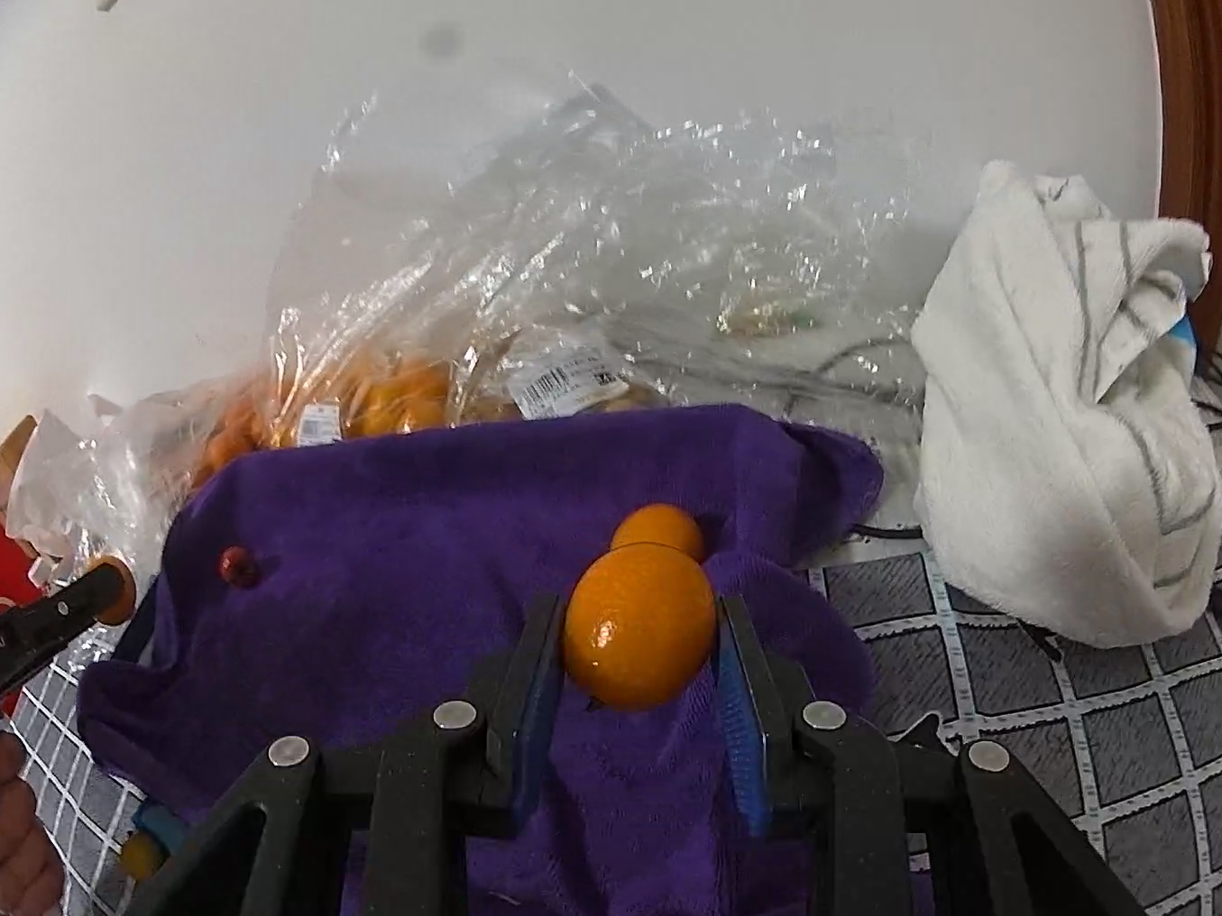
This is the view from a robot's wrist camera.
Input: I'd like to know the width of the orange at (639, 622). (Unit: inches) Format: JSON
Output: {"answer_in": 1.1}
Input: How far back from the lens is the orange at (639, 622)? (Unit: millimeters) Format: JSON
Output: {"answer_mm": 99}
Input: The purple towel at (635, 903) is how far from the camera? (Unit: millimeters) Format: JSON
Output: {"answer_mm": 113}
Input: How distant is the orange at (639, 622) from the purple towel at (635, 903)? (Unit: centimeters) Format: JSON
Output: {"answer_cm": 8.7}
